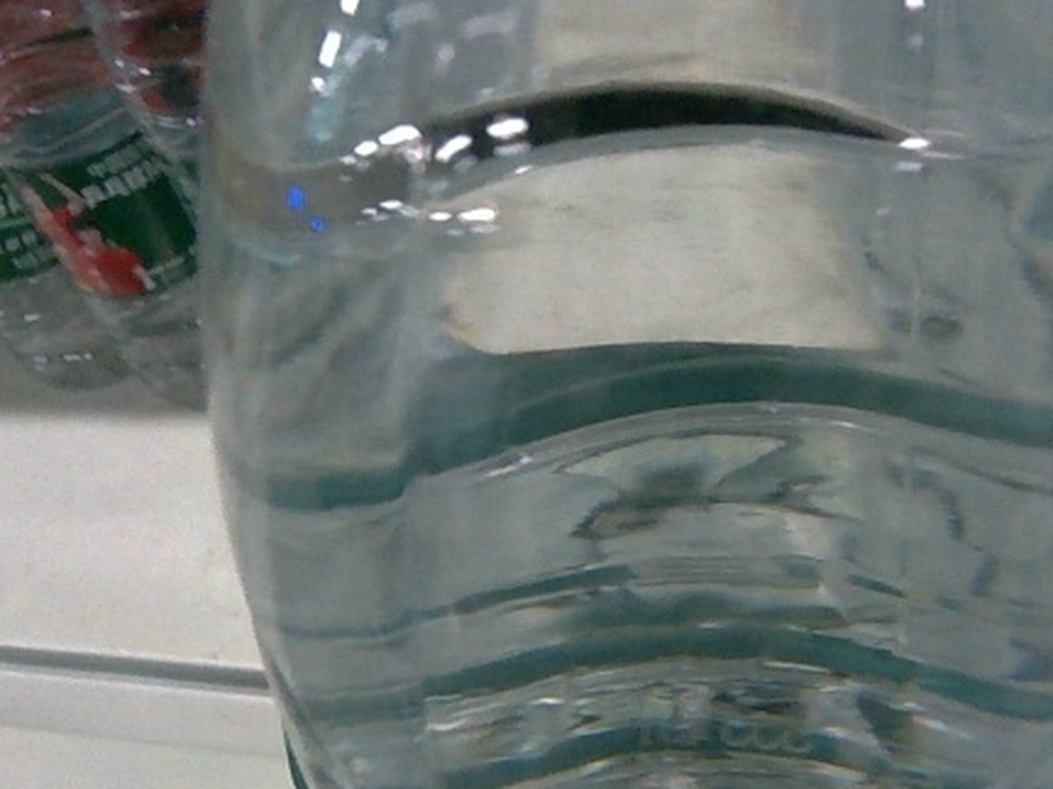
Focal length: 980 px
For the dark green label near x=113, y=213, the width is 45 millimetres.
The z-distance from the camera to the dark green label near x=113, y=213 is 325 millimetres.
